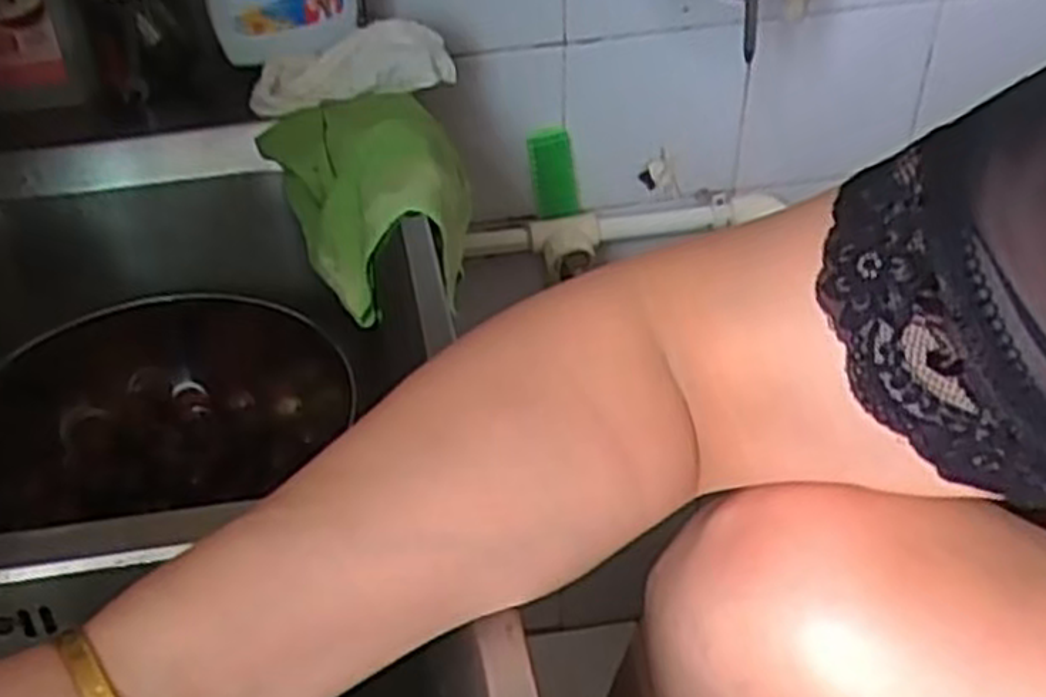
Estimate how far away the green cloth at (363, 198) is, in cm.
65.3
